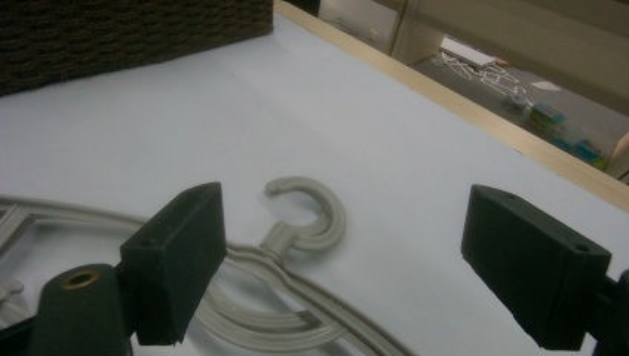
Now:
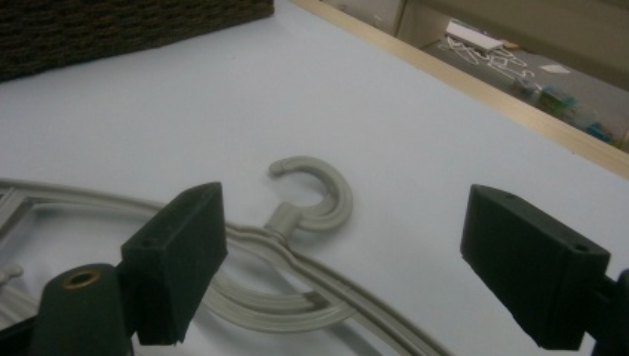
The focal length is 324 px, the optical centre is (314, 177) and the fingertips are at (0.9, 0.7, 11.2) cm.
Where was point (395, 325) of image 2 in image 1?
[384, 345]
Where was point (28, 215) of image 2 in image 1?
[29, 231]
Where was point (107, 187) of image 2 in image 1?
[107, 204]
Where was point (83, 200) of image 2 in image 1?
[84, 217]
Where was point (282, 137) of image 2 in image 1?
[278, 156]
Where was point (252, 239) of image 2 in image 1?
[249, 258]
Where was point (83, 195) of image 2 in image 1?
[84, 211]
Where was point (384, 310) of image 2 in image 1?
[375, 330]
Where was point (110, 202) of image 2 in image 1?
[110, 219]
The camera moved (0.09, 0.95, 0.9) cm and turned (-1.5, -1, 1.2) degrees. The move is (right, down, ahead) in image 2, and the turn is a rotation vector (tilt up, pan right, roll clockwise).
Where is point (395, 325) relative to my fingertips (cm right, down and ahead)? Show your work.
Same point in image 1: (384, 345)
Lens distortion: small
Corrected for the turn = (384, 345) rotated by (1.5, 1, -1.2) degrees = (392, 333)
Parallax in y = 333 - 325 = 8 px, too small to triangulate
Estimated depth ≈ 18.8 cm
Right of the camera ≈ 4.8 cm
Down from the camera ≈ 8.7 cm
From the fingertips = (right, down, depth) - fingertips = (4.8, 8.7, 18.8) - (0.9, 0.7, 11.2) = (3.9, 8.0, 7.6) cm
Would closing now pinch that exact spot? no
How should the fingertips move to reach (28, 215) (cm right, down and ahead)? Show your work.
Same point in image 1: (29, 231)
Lens distortion: small
Corrected for the turn = (29, 231) rotated by (1.5, 1, -1.2) degrees = (41, 227)
Parallax in x = 41 - 28 = 13 px
Pixels from centre = 41 - 314 = -273 px
Depth = (focal length * move right - pixels from centre * move ahead) / parallax = (324 * 0.09 - (-273) * 0.9) / 13 = (29.16 - (-245.7)) / 13 = 274.86 / 13 = 21.1 cm
Right of the camera ≈ -18.8 cm
Down from the camera ≈ 2.5 cm
From the fingertips = (right, down, depth) - fingertips = (-18.8, 2.5, 21.1) - (0.9, 0.7, 11.2) = (-19.7, 1.8, 9.9) cm
Would closing now pinch that exact spot? no
